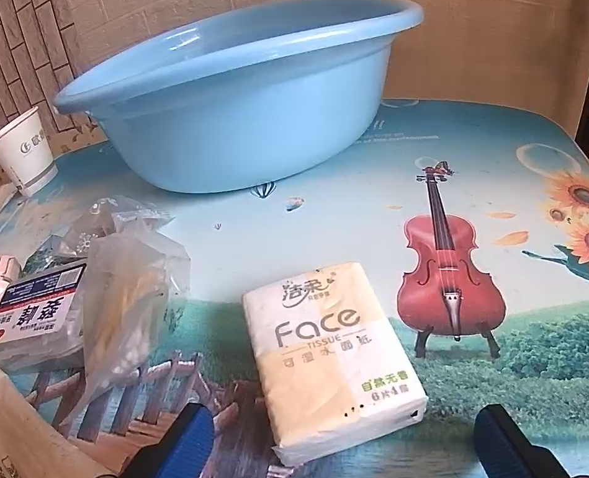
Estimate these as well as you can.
- the tissue pack seen at (332,354) depth from viewpoint: 4.4 inches
- distant one of the spot at (205,274), the spot at (91,441): the spot at (205,274)
- the spot at (324,278) depth estimate: 5.5 inches
- the spot at (541,253) observed depth: 6.2 inches
